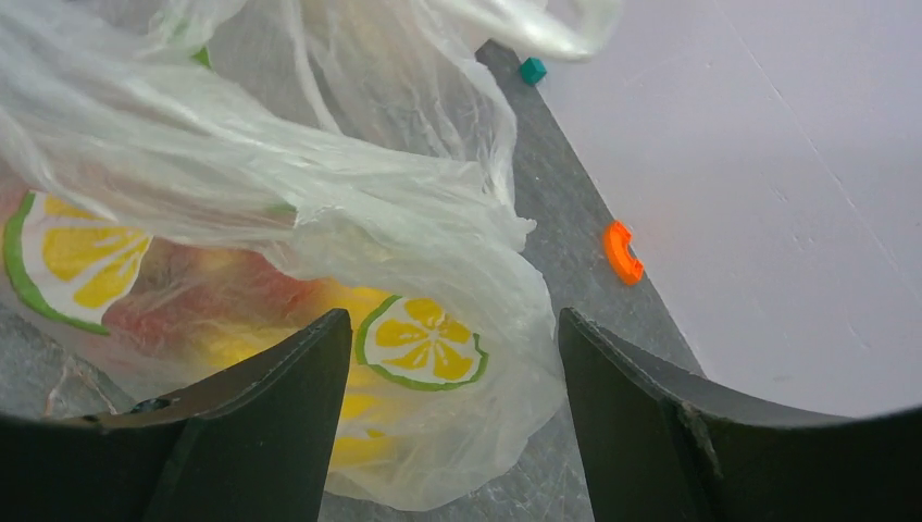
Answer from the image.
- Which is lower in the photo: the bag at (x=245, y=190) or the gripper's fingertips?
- the gripper's fingertips
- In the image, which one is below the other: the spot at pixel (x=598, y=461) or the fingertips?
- the spot at pixel (x=598, y=461)
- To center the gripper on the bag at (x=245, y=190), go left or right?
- left
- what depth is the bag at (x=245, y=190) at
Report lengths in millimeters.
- ~122 mm
